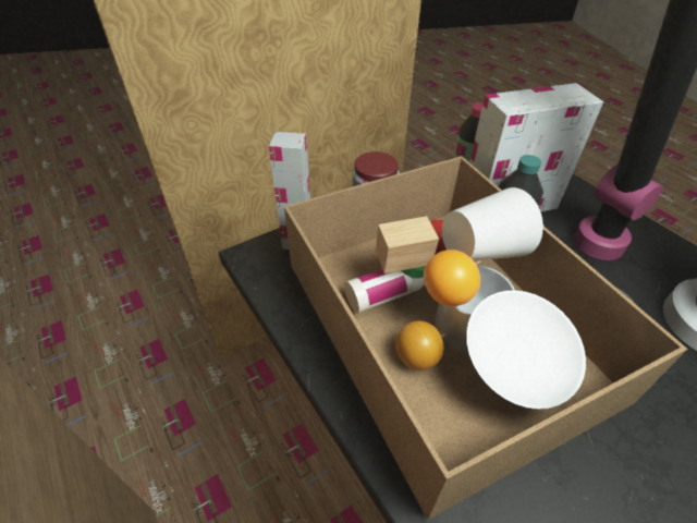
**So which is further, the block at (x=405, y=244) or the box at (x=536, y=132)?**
the box

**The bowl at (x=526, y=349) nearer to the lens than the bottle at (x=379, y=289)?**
yes

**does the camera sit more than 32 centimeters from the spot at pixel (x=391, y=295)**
yes

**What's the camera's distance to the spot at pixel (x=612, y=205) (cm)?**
67.5 centimeters

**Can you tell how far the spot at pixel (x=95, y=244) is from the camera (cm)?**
186.2 centimeters

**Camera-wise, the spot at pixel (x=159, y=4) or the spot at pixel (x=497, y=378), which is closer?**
the spot at pixel (x=497, y=378)

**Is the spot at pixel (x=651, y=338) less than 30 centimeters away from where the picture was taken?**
no

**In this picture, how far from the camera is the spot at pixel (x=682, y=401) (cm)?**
55.8 centimeters

